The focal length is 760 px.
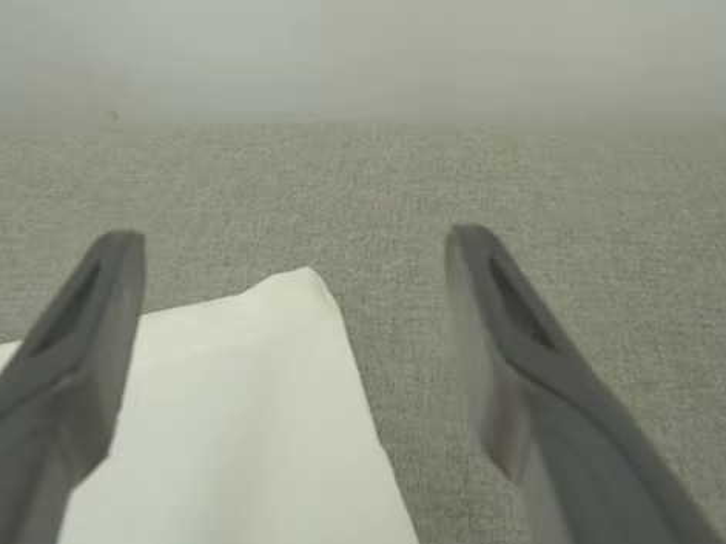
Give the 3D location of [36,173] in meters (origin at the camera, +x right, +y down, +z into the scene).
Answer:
(-0.127, -0.039, 0.288)

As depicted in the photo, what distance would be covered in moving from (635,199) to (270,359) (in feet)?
0.460

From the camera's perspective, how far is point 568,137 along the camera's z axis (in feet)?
0.982

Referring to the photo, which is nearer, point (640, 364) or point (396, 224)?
point (640, 364)

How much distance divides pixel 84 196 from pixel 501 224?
15.1 centimetres

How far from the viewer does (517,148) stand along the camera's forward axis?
0.294m

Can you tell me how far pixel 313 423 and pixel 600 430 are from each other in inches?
4.80

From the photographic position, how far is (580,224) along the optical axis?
0.255 m

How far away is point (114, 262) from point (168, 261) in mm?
147

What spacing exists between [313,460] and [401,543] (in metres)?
0.029

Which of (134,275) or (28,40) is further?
(28,40)

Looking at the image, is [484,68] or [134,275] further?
[484,68]

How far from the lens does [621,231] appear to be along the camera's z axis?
25.0 centimetres

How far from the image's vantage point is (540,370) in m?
0.085

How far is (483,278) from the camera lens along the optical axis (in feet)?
0.323

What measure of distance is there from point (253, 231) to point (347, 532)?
0.114 metres

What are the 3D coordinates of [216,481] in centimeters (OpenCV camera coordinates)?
(-3.5, 4.9, 18.1)

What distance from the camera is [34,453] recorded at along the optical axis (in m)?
0.075

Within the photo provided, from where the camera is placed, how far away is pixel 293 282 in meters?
0.228

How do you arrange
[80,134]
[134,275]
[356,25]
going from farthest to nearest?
[356,25] > [80,134] > [134,275]

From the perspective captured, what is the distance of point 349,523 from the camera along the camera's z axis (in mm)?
173

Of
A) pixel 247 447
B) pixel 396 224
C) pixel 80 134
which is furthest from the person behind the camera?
pixel 80 134

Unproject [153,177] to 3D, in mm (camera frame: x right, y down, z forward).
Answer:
(-80, -36, 284)
